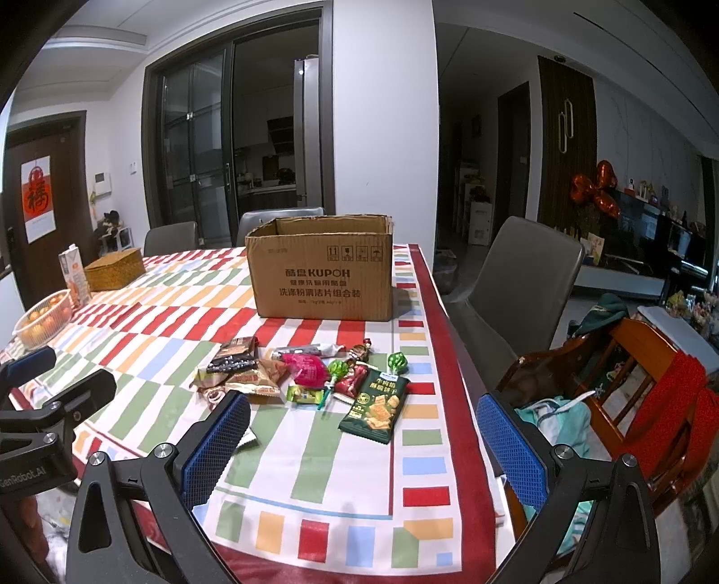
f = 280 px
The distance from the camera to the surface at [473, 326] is 0.87 m.
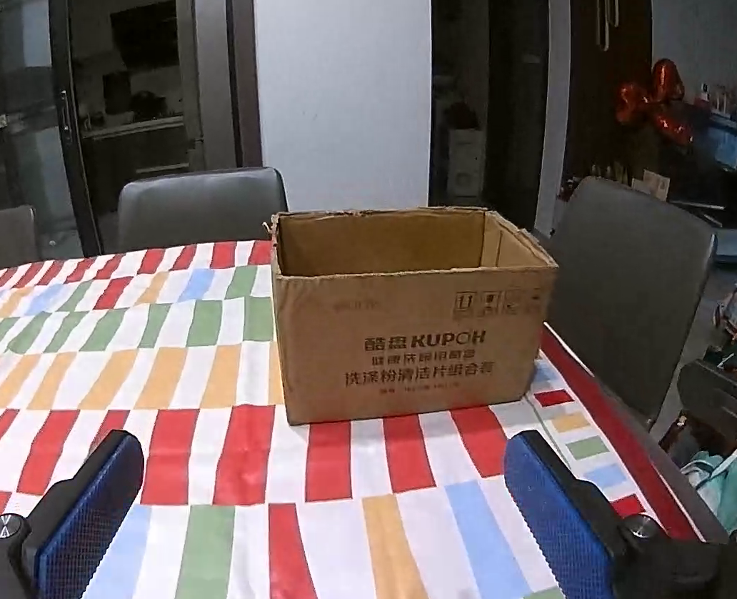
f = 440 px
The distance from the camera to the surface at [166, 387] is 0.42 m.
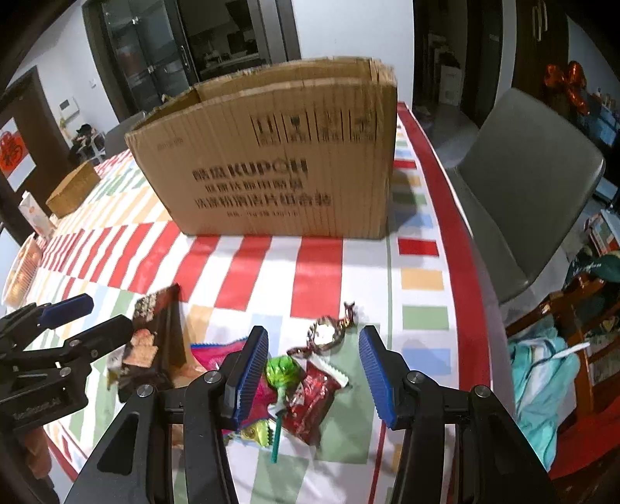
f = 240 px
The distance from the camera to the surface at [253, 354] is 0.09 m.
